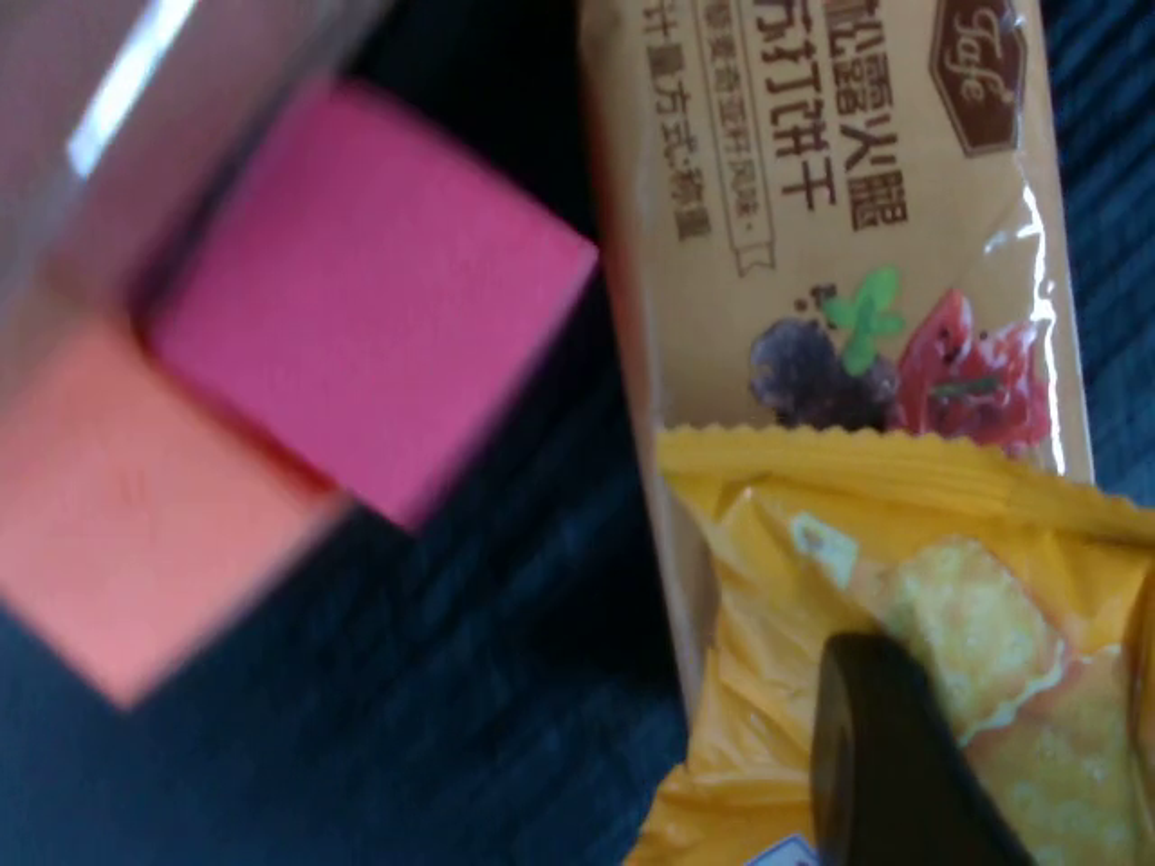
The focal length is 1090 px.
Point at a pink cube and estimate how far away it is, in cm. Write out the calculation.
Position in the image: (363, 298)
Opposite edges: (275, 439), (467, 153)
Apparent size = √((467 - 275)² + (439 - 153)²) = 344 px
True size ≈ 3.8 cm
Distance = focal length × true size / apparent size = 1090 × 3.8 / 344 = 12.0 cm
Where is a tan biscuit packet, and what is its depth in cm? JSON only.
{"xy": [831, 217], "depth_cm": 12.7}
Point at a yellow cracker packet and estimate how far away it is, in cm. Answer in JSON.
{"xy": [905, 580], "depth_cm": 10.7}
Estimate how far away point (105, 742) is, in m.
0.18
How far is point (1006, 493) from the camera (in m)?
0.11
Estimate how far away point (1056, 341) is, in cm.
12.7
